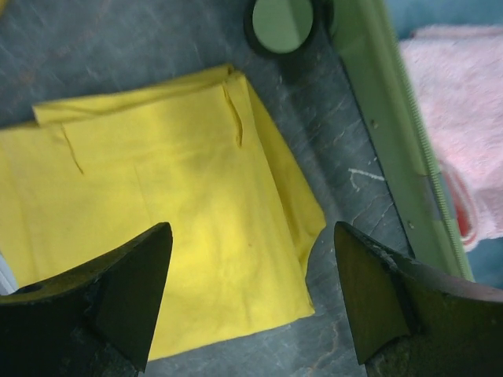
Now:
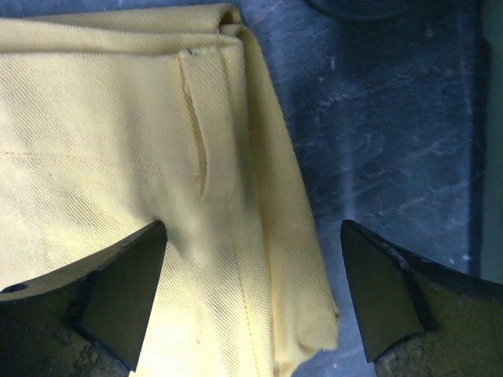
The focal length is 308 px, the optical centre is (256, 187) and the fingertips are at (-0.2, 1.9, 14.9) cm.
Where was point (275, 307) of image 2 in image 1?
[287, 211]
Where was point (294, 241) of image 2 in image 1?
[286, 169]
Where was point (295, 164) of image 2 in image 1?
[278, 131]
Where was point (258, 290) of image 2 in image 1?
[276, 199]
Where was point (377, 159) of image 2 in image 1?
[315, 119]
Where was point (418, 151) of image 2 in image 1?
[332, 110]
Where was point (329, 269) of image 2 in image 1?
[310, 183]
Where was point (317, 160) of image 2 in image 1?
[286, 128]
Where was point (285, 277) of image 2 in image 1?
[288, 191]
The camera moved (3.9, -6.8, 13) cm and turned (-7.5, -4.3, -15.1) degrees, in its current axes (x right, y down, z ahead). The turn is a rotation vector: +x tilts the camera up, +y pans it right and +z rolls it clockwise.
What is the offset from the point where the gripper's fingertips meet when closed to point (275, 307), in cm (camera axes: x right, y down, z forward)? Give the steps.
Match in image 1: (287, 211)
Lens distortion: small
Without the rotation = (287, 211) rotated by (7.5, 4.3, 15.1) degrees = (308, 181)
Shift in y = 181 - 307 = -126 px
Pixels from centre = 181 - 187 = -6 px
Depth = (focal length · move down - pixels from centre · move ahead) / shift = (308 · (-6.8) - (-6) · 13) / (-126) = (-2094.4 - (-78)) / (-126) = -2016.4 / (-126) = 16.0 cm
Right of the camera = (x - centre x) · depth / focal length = (275 - 256) · 16.0 / 308 = 1.0 cm
Down from the camera = (y - centre y) · depth / focal length = (307 - 187) · 16.0 / 308 = 6.2 cm
Offset = (right, down, depth) - fingertips = (1.0, 6.2, 16.0) - (-0.2, 1.9, 14.9) = (1.2, 4.3, 1.1) cm
Between the fingers? no
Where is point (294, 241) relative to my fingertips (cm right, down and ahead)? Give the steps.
Match in image 1: (286, 169)
Lens distortion: small
Without the rotation = (286, 169) rotated by (7.5, 4.3, 15.1) degrees = (319, 140)
Shift in y = 140 - 241 = -101 px
Pixels from centre = 140 - 187 = -47 px
Depth = (focal length · move down - pixels from centre · move ahead) / shift = (308 · (-6.8) - (-47) · 13) / (-101) = (-2094.4 - (-611)) / (-101) = -1483.4 / (-101) = 14.7 cm
Right of the camera = (x - centre x) · depth / focal length = (294 - 256) · 14.7 / 308 = 1.8 cm
Down from the camera = (y - centre y) · depth / focal length = (241 - 187) · 14.7 / 308 = 2.6 cm
Offset = (right, down, depth) - fingertips = (1.8, 2.6, 14.7) - (-0.2, 1.9, 14.9) = (2.0, 0.7, -0.2) cm
Between the fingers? maybe
